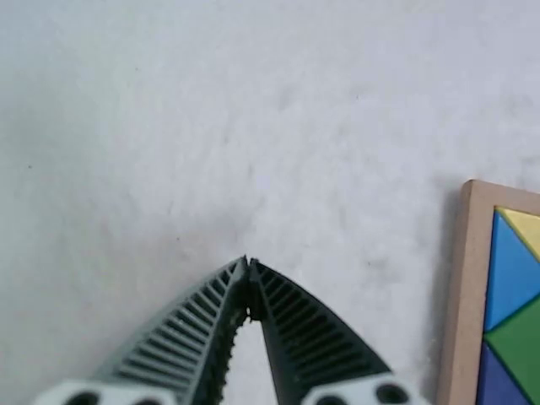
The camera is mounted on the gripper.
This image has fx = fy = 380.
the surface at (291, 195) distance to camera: 0.162 m
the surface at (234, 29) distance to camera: 0.184 m
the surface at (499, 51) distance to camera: 0.184 m
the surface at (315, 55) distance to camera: 0.181 m
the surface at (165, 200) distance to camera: 0.160 m
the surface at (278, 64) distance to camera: 0.180 m
